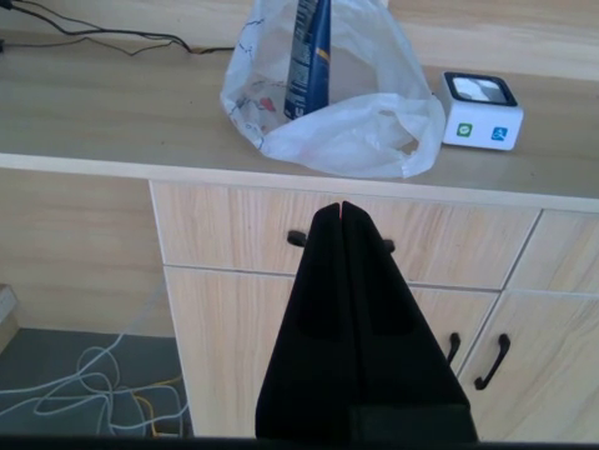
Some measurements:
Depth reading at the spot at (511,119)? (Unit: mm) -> 504 mm
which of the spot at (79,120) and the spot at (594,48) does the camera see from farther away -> the spot at (594,48)
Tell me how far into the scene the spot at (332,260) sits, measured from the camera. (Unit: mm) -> 86 mm
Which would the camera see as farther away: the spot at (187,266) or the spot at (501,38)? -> the spot at (501,38)
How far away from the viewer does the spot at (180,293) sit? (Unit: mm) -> 563 mm
